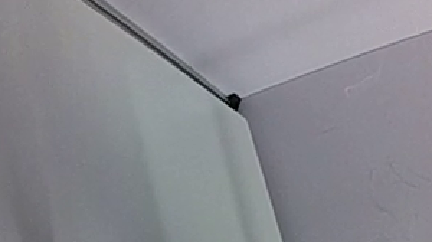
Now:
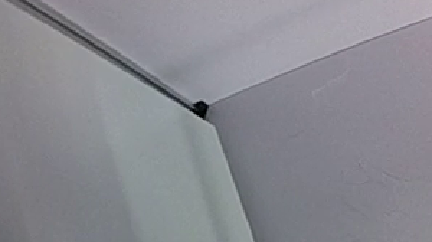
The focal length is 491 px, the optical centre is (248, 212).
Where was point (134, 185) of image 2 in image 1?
[160, 164]
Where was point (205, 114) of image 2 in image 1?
[237, 107]
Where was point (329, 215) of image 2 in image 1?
[356, 213]
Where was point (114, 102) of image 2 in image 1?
[144, 83]
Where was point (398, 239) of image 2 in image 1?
[424, 241]
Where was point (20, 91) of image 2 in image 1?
[50, 60]
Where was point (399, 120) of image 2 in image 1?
[430, 121]
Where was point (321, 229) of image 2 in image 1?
[348, 227]
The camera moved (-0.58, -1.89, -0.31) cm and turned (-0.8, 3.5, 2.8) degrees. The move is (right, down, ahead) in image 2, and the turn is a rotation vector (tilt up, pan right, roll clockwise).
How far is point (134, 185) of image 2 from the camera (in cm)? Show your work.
In image 1: (160, 164)
Lens distortion: small
Without the rotation = (160, 164) rotated by (0.8, -3.5, -2.8) degrees = (126, 162)
Shift in y = 162 - 185 = -23 px
Pixels from centre = 162 - 212 = -50 px
Depth = (focal length × move down - pixels from centre × move ahead) / shift = (491 × (-1.89) - (-50) × (-0.31)) / (-23) = (-927.99 - 15.5) / (-23) = -943.49 / (-23) = 41.0 cm
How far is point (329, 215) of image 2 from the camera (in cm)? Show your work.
In image 1: (356, 213)
Lens distortion: small
Without the rotation = (356, 213) rotated by (0.8, -3.5, -2.8) degrees = (325, 202)
Shift in y = 202 - 215 = -13 px
Pixels from centre = 202 - 212 = -10 px
Depth = (focal length × move down - pixels from centre × move ahead) / shift = (491 × (-1.89) - (-10) × (-0.31)) / (-13) = (-927.99 - 3.1) / (-13) = -931.09 / (-13) = 71.6 cm
